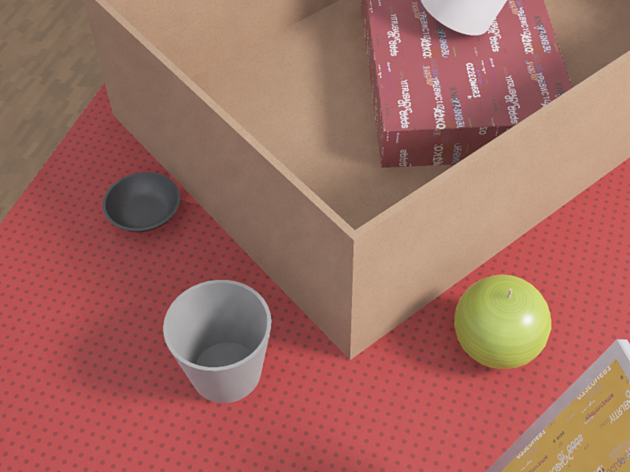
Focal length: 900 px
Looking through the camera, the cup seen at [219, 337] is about 78.9 cm away.
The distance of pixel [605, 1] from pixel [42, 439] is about 81.4 cm.
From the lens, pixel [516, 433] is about 74.0 cm away.
